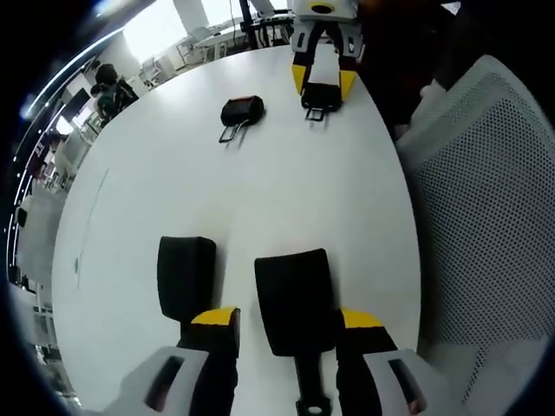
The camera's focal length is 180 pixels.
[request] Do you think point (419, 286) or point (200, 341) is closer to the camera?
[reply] point (200, 341)
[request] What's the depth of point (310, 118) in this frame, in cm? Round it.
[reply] 20 centimetres
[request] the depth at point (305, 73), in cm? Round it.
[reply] 19 centimetres
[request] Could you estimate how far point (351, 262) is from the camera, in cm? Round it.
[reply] 14 centimetres
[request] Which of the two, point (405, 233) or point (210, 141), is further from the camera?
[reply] point (210, 141)
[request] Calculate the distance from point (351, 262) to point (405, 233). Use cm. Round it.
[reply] 6 centimetres
